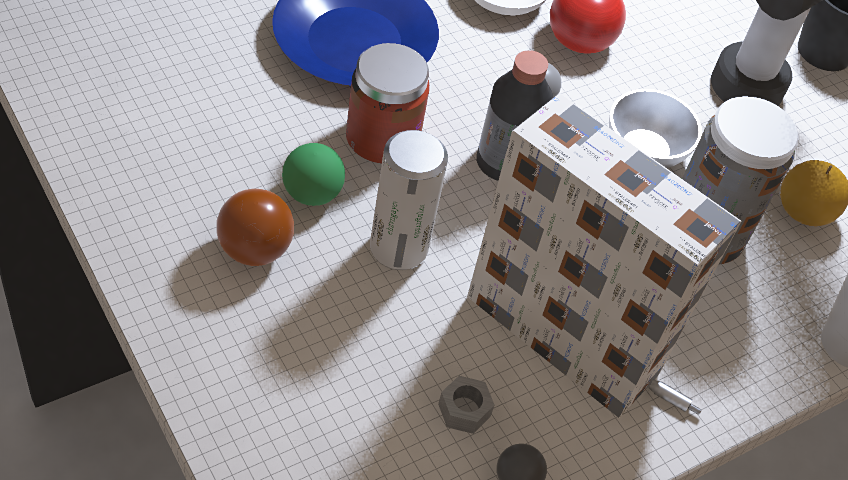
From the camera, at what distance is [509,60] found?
4.179 feet

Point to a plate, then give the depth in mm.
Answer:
(350, 31), 1264 mm

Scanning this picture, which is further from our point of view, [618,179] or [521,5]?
[521,5]

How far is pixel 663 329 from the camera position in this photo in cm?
92.3

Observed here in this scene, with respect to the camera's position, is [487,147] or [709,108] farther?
[709,108]

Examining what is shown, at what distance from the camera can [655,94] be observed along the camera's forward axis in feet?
3.994

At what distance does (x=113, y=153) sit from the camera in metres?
1.134

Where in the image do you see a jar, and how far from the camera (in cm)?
(386, 97), 109.3 cm

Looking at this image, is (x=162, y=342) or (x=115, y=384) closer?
(x=162, y=342)

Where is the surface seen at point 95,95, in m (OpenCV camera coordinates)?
(-0.313, -0.138, 1.174)

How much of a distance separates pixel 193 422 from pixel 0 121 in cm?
67.7

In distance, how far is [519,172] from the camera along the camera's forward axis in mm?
935

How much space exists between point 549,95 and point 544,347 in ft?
0.755

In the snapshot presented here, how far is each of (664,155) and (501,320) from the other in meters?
0.271

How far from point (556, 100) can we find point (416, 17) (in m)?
0.374

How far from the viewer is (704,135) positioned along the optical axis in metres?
1.060

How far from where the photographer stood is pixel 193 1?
4.158 feet

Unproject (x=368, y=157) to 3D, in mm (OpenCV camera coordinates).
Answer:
(-52, -78, 1157)

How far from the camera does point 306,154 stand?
42.87 inches
